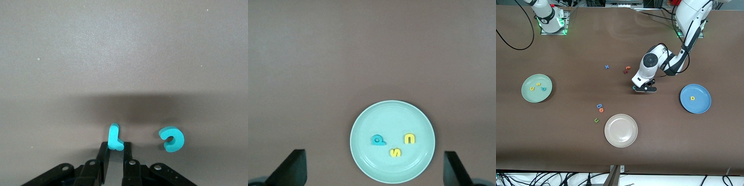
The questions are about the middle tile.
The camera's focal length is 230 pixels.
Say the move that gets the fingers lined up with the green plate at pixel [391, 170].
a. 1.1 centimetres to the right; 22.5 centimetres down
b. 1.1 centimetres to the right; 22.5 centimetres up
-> a.
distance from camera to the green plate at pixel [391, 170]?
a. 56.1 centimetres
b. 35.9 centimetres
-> a.
